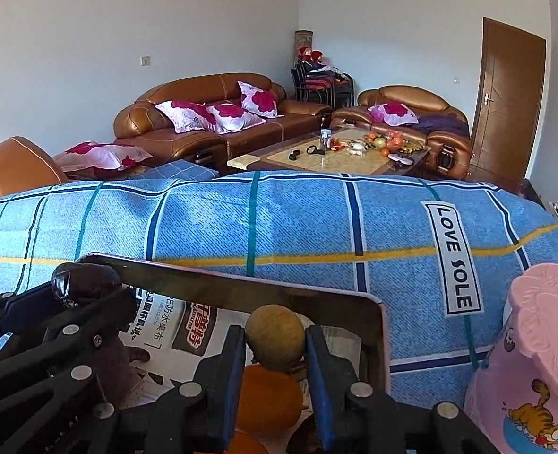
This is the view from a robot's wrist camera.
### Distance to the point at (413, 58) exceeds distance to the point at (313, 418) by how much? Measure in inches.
115.6 inches more distance.

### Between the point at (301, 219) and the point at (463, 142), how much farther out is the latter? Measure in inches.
Roughly 86.4 inches farther from the camera.

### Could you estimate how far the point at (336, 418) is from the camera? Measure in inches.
The depth is 2.4 inches.

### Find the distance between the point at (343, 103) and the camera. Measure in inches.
Depth: 140.2 inches.

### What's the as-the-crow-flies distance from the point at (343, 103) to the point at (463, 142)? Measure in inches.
It comes to 66.7 inches.

